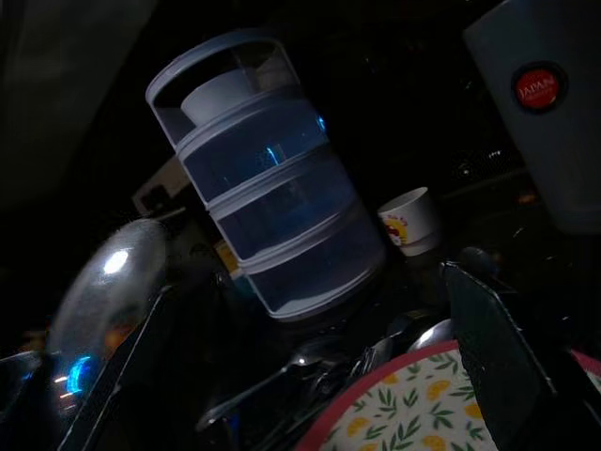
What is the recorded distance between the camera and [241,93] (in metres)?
0.537

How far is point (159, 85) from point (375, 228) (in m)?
0.378

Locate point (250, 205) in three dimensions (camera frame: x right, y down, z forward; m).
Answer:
(-0.066, -0.017, 0.531)

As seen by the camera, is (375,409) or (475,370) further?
(375,409)

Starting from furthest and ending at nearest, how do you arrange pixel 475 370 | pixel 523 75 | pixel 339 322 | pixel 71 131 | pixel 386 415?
pixel 71 131 > pixel 339 322 > pixel 523 75 > pixel 386 415 > pixel 475 370

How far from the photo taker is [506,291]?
3.12 inches

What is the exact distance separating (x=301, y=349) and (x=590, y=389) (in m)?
0.406

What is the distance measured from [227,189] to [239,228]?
6.1 cm

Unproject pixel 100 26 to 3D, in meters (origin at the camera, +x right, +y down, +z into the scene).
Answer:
(-0.298, -0.289, 0.582)

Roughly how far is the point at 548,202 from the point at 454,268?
1.259ft

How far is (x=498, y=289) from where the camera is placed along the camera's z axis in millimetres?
81

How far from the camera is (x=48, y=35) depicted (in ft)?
1.853

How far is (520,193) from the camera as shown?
20.37 inches

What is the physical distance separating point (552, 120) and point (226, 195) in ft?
1.283

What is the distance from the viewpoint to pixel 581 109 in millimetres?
337

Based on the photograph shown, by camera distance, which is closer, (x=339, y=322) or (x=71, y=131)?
(x=339, y=322)

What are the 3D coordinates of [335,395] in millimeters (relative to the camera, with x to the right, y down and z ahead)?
(31, 144, 309)

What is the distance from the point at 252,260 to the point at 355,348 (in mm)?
199

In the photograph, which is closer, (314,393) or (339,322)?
(314,393)

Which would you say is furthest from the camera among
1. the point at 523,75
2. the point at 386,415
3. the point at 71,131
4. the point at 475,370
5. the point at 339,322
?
the point at 71,131

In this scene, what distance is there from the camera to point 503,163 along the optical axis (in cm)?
52.1

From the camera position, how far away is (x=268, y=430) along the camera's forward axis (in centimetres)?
32.4

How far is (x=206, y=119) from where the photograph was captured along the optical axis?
554mm
